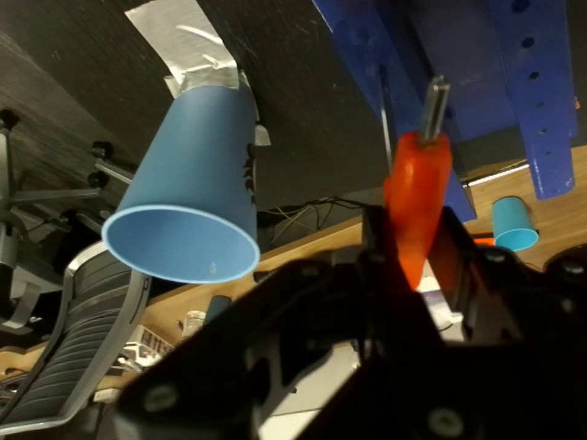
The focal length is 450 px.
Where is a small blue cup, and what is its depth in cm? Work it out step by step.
Position in the image: (516, 236)
Opposite edges: (510, 197), (518, 250)
Span in pixels = sqrt((518 - 510)^2 + (250 - 197)^2) = 54 px
Real span: about 9.9 cm
Depth = focal length * real span / span in pixels = 450 * 9.9 / 54 = 82.5 cm
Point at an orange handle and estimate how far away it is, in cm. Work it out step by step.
Position in the image: (416, 184)
Opposite edges: (384, 202), (440, 214)
Span in pixels = sqrt((440 - 384)^2 + (214 - 202)^2) = 57 px
Real span: about 1.9 cm
Depth = focal length * real span / span in pixels = 450 * 1.9 / 57 = 15.0 cm
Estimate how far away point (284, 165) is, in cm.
40.8
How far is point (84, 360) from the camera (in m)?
1.20
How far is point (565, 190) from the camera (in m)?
0.30
